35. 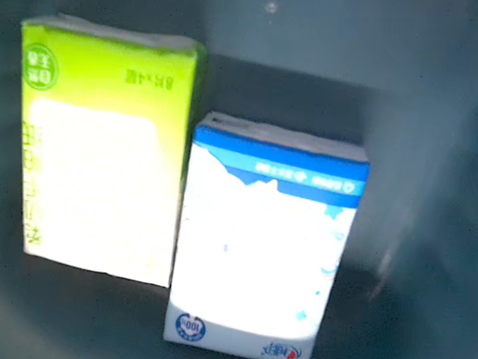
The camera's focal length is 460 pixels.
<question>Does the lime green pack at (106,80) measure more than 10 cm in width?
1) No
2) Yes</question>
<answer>1)</answer>
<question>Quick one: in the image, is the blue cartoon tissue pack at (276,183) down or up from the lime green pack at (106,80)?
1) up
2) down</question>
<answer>2)</answer>
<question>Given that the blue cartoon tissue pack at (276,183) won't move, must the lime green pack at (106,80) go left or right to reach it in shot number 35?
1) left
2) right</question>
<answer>2)</answer>
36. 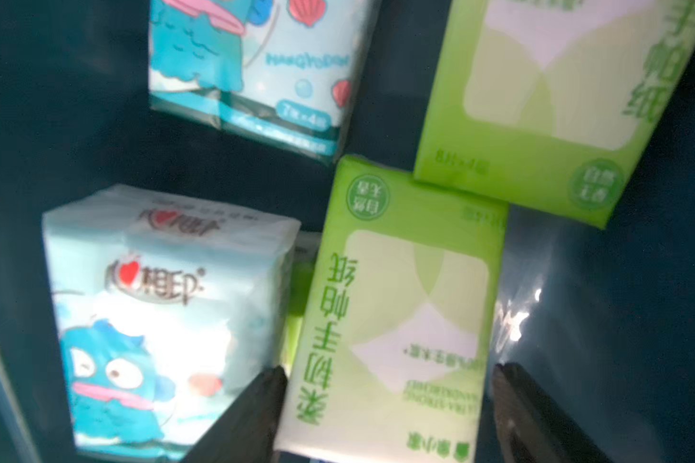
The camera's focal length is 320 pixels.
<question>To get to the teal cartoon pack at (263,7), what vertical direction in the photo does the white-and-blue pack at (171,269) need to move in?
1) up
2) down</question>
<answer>1)</answer>
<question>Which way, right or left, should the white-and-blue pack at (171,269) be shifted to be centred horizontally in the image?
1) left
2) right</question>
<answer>2)</answer>
